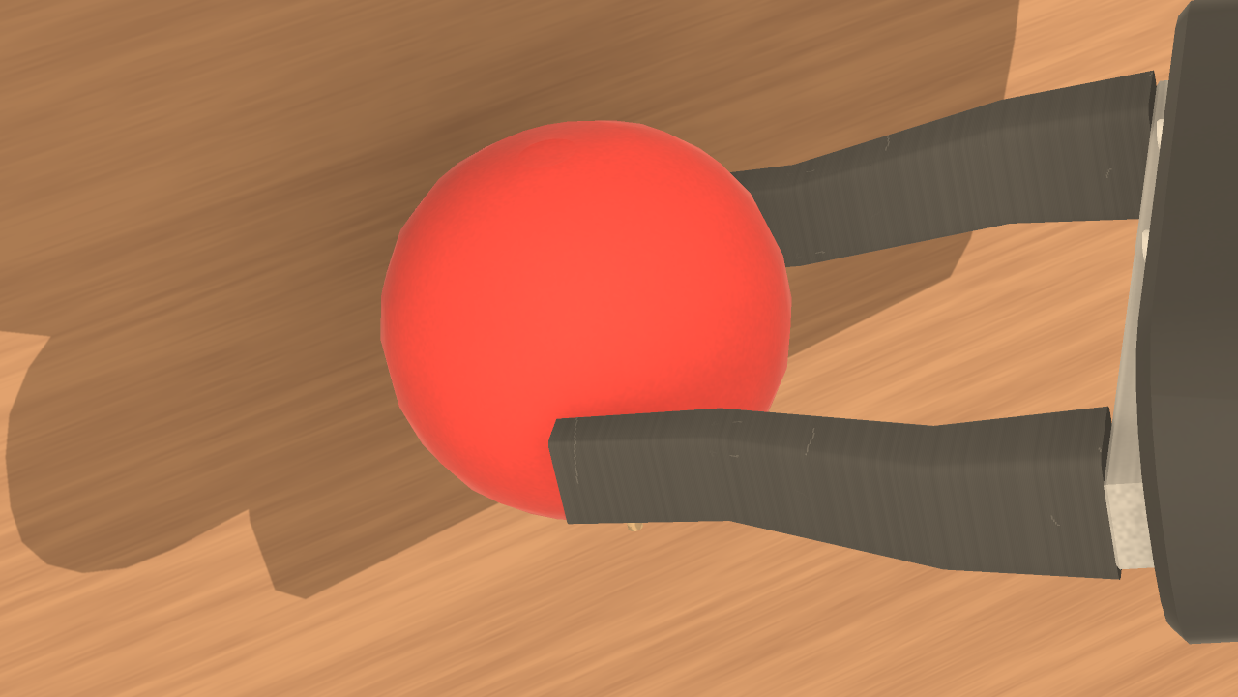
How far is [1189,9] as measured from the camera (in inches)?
22.65

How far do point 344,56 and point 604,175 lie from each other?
0.049 m

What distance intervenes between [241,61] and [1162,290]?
0.149 metres

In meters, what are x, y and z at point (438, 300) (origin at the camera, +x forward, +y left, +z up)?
(0.548, 0.027, 0.007)

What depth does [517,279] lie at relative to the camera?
54.2 centimetres

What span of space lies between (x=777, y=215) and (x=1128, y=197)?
58 mm

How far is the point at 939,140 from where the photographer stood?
1.941ft

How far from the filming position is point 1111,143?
58.7cm

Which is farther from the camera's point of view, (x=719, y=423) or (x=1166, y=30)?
(x=1166, y=30)

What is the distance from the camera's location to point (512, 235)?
545 millimetres

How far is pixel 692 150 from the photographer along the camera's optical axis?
564mm

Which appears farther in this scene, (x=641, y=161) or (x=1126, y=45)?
(x=1126, y=45)

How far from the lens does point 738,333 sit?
0.549 metres

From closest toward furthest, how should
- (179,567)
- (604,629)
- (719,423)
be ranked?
1. (719,423)
2. (179,567)
3. (604,629)

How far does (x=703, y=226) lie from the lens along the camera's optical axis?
549 millimetres

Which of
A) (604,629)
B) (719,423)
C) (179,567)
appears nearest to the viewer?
(719,423)

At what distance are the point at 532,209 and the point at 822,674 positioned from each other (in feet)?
0.670

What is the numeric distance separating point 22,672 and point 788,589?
0.173 metres

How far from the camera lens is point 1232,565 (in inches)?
19.42

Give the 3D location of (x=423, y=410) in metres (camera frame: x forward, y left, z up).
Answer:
(0.557, 0.030, -0.010)

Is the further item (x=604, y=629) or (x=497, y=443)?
(x=604, y=629)

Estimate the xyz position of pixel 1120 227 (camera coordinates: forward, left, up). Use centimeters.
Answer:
(71.2, -9.9, 2.4)

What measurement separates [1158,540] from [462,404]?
113mm
